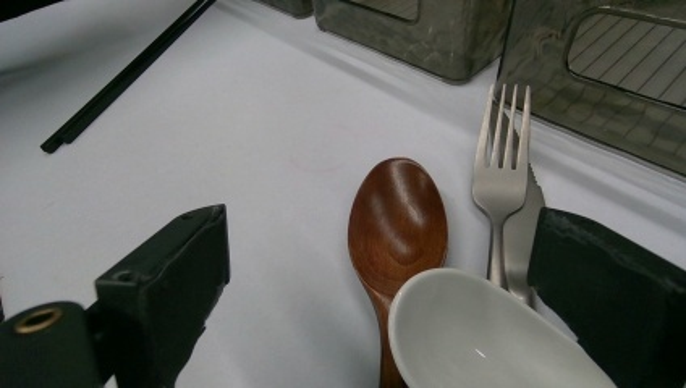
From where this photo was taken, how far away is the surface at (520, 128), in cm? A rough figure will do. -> 19 centimetres
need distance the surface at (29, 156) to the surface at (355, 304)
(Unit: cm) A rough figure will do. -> 25 centimetres
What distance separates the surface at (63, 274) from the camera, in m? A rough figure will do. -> 0.17 metres
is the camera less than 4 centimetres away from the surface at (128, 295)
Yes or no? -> No
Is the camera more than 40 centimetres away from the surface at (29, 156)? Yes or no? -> No
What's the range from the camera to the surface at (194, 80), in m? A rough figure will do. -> 0.27 metres
